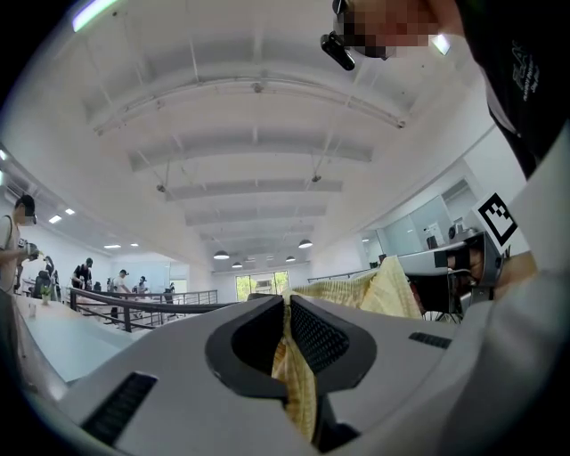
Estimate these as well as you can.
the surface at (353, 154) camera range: 293.2 cm
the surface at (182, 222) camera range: 430.2 cm
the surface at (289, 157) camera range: 302.0 cm
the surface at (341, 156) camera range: 286.4 cm
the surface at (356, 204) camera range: 403.3 cm
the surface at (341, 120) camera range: 213.8 cm
